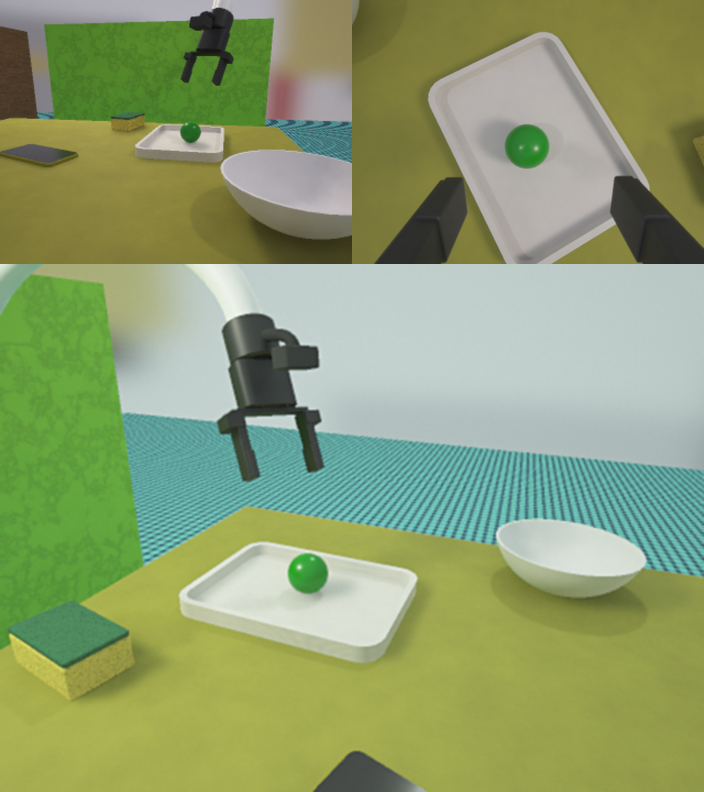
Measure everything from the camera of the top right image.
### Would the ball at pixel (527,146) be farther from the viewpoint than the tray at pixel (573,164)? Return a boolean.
False

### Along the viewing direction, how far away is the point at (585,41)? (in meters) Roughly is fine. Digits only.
0.29

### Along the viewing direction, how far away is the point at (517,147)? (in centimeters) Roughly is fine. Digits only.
21

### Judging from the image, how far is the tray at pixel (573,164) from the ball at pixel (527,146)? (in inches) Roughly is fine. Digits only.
3

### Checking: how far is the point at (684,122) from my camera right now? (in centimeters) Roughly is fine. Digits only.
27

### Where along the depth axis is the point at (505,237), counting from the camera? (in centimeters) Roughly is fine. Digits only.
24

